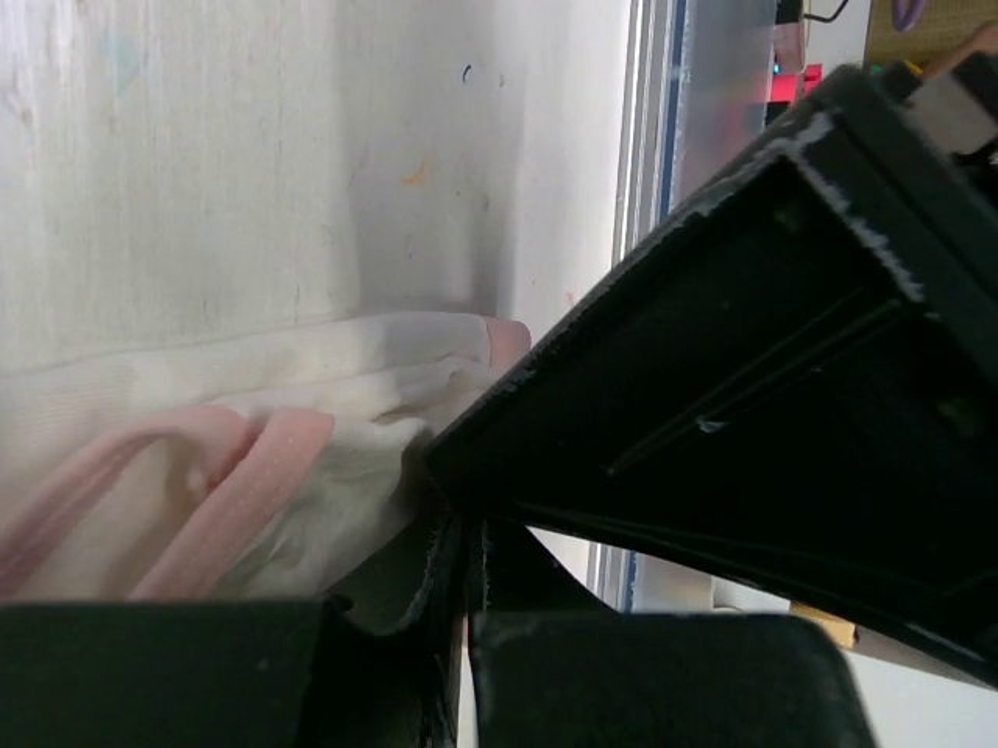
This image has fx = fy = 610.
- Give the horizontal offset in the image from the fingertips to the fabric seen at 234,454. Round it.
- Left by 3 centimetres.
